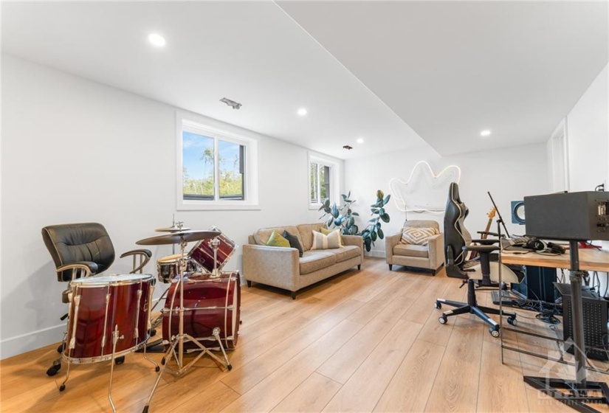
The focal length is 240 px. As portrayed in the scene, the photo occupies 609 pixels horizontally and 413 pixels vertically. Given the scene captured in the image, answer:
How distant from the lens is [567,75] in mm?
2111

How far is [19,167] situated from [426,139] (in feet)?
15.8

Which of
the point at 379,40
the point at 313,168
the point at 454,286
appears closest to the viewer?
the point at 379,40

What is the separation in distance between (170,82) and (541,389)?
12.1 ft

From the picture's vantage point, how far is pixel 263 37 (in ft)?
5.86

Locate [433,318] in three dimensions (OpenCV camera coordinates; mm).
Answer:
(1277, 1106, 2412)

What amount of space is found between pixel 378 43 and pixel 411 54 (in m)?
0.32

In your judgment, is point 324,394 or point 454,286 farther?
point 454,286

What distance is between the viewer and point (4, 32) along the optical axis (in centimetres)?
175

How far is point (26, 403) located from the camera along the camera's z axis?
1.43 metres

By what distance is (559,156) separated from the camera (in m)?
3.71

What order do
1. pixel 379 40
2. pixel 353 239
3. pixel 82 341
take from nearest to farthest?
pixel 82 341 → pixel 379 40 → pixel 353 239

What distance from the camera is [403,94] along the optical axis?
2.48m

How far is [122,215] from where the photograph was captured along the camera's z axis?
2545mm

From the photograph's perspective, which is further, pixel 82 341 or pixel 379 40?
pixel 379 40

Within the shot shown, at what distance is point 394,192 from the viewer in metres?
5.50

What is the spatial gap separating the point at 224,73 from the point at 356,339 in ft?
8.66

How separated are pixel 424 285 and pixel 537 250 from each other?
1889 mm

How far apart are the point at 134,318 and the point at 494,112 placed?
404cm

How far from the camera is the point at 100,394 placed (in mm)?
1496

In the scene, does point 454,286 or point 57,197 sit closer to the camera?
point 57,197

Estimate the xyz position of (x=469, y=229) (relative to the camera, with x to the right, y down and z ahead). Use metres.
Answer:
(3.18, 0.45, 4.72)

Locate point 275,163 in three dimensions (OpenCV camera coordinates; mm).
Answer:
(-509, -764, 4316)
